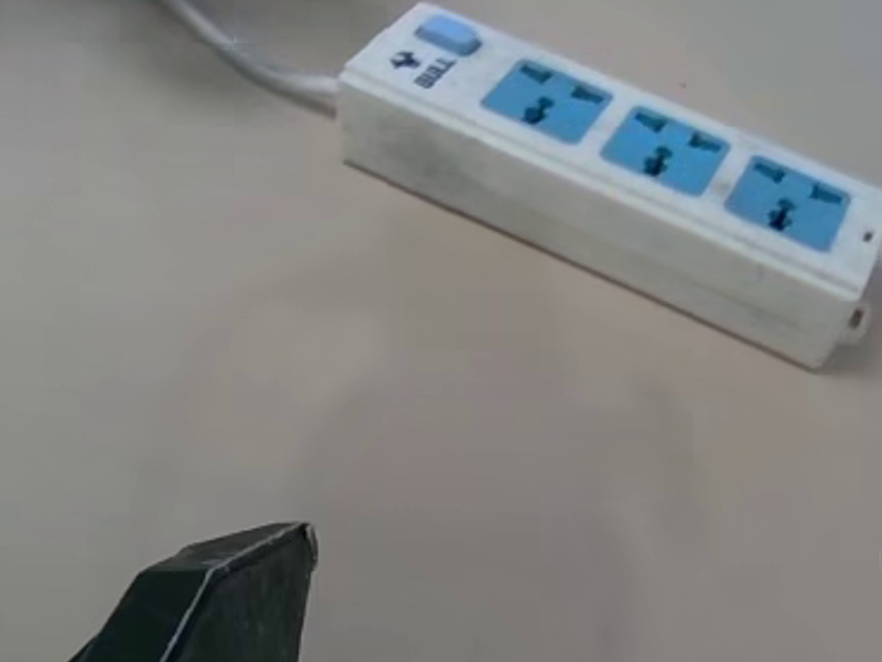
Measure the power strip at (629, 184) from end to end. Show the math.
Physical span ~ 17.6 cm
Edges: (349, 63), (866, 288)
Span in the image = sqrt((866 - 349)**2 + (288 - 63)**2) = 564 px
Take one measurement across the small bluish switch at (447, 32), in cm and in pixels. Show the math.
Physical span ~ 2.1 cm
Edges: (423, 21), (479, 47)
Span in the image = sqrt((479 - 423)**2 + (47 - 21)**2) = 62 px
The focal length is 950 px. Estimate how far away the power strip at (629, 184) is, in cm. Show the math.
Distance = focal length * physical span / span in the image = 950 * 17.6 / 564 = 29.6 cm
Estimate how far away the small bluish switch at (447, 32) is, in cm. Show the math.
Distance = focal length * physical span / span in the image = 950 * 2.1 / 62 = 32.2 cm
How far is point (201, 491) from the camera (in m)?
0.239
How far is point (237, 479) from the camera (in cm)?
24.3
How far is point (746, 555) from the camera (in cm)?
26.1
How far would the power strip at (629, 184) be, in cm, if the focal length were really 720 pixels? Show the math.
Distance = focal length * physical span / span in the image = 720 * 17.6 / 564 = 22.5 cm
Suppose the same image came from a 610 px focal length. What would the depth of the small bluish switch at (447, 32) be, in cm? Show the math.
Distance = focal length * physical span / span in the image = 610 * 2.1 / 62 = 20.7 cm
